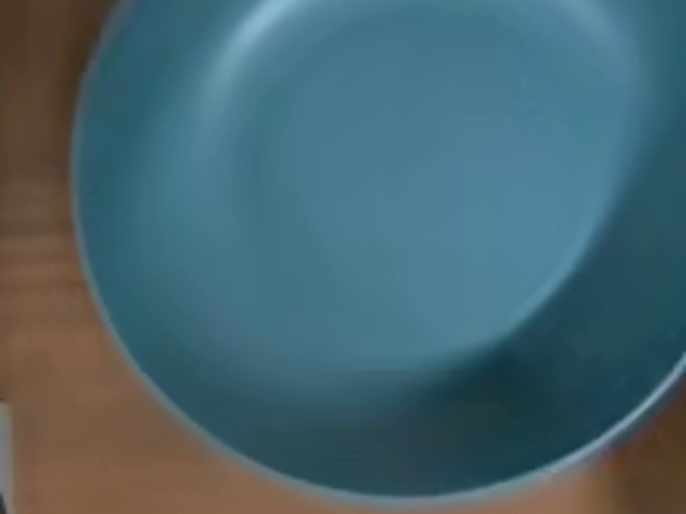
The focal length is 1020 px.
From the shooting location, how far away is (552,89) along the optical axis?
13.47 inches

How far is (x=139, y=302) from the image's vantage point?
1.060 feet

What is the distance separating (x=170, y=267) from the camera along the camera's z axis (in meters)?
0.340

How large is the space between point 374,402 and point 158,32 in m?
0.138

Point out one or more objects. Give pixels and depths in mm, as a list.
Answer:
- blue plate (411,167): 349 mm

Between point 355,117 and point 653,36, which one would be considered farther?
point 355,117

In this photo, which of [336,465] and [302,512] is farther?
[302,512]

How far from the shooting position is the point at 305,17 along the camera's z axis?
13.95 inches

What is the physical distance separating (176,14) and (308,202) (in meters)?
0.076

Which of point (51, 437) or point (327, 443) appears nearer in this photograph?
point (327, 443)

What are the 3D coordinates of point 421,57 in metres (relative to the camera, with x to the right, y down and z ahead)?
(0.028, -0.070, 0.351)

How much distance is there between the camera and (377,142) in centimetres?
35.2

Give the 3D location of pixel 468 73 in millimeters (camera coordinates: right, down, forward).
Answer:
(44, -64, 348)

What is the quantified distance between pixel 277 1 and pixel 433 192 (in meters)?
0.085

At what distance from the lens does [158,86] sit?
0.340 metres

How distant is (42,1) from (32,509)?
174mm

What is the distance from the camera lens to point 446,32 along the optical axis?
350 millimetres

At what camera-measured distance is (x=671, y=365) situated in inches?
11.39
